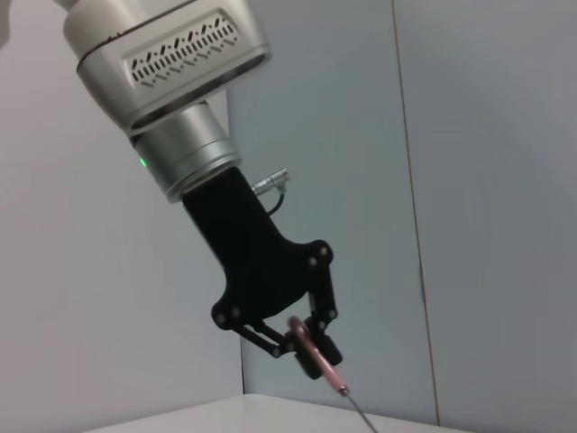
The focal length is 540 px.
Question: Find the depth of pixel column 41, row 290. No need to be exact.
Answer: Roughly 80cm.

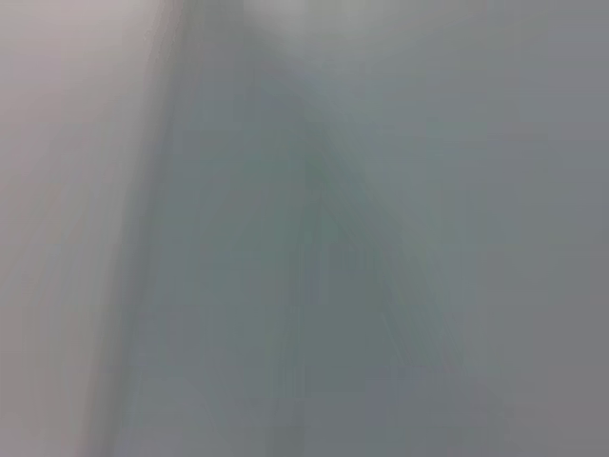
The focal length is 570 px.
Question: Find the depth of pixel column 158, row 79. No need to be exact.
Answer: Roughly 64cm.

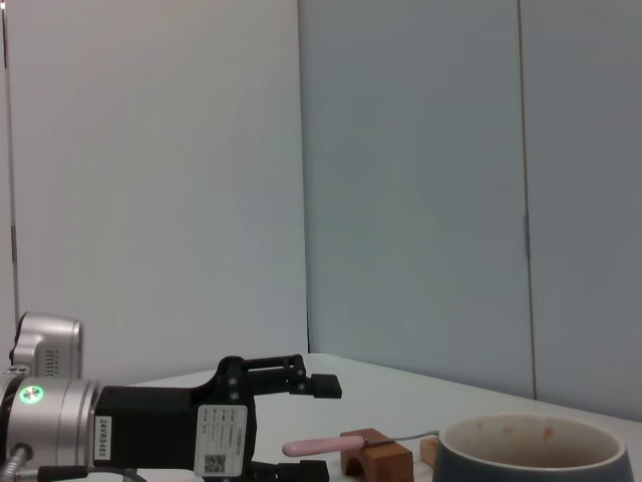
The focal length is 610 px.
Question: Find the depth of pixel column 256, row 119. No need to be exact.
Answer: Roughly 93cm.

